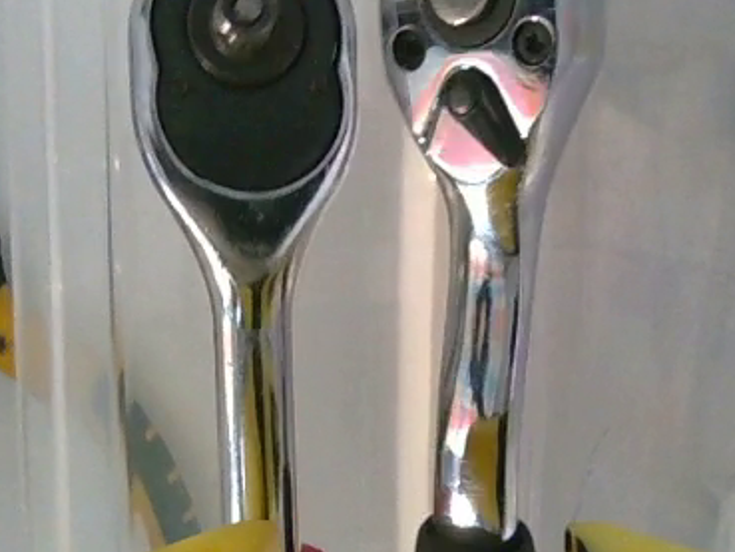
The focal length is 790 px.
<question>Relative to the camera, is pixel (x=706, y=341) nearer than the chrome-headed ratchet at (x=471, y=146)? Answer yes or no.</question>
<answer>no</answer>
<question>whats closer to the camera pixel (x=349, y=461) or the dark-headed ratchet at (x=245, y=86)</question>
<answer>the dark-headed ratchet at (x=245, y=86)</answer>
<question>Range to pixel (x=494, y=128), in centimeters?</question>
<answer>~9.2 centimeters</answer>
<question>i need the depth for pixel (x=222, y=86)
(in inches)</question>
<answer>~3.6 inches</answer>
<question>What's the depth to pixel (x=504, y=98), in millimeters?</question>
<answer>~91 millimeters</answer>
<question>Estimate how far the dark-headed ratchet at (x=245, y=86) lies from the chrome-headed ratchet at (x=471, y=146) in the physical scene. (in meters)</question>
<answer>~0.028 meters</answer>
